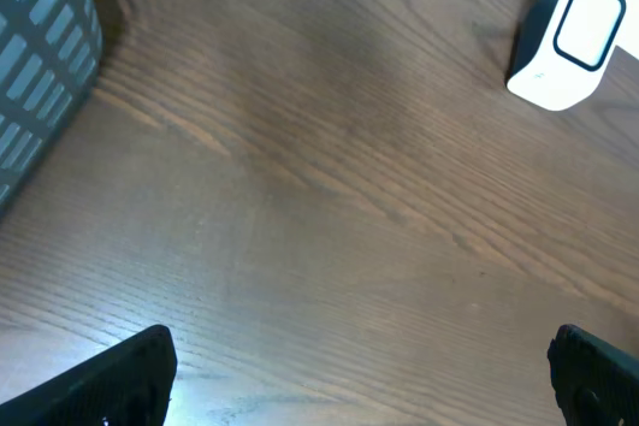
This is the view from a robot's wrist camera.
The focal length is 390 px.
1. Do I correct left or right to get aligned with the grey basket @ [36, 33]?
left
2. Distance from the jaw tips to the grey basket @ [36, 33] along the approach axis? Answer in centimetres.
14.8 cm
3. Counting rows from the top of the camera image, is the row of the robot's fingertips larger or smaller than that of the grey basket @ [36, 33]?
larger
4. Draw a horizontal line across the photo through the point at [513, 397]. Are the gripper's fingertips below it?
no
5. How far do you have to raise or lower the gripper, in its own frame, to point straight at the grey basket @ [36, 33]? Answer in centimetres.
up: 6.7 cm
